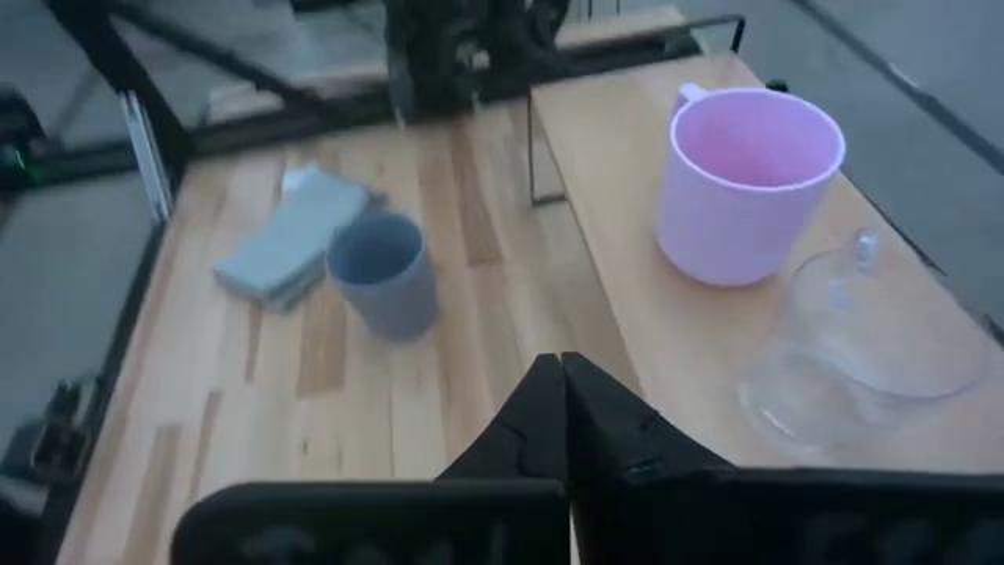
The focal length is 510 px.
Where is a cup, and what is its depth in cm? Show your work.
Pixel: (758, 148)
Edge pixels: (739, 284), (763, 88)
Apparent size = √((763 − 739)² + (284 − 88)²) = 197 px
True size ≈ 11.3 cm
Distance from the camera = focal length × true size ÷ apparent size = 510 × 11.3 ÷ 197 = 29.3 cm
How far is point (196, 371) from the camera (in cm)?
49.7
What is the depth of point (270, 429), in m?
0.453
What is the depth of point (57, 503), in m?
0.422
